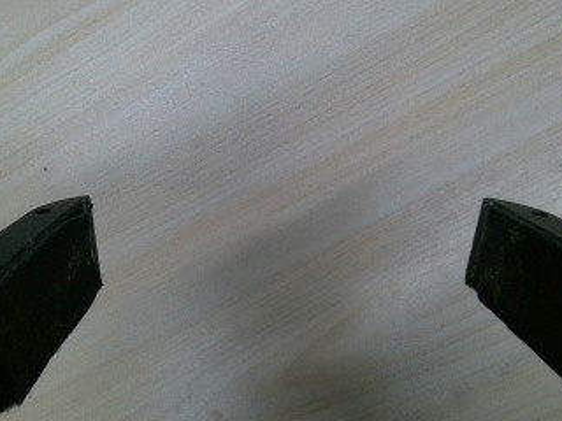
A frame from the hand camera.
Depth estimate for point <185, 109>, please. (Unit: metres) 0.138 m.
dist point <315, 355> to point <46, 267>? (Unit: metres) 0.100 m.
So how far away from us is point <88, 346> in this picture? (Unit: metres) 0.140 m.
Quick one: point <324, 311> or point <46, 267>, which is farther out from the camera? Point <324, 311>.
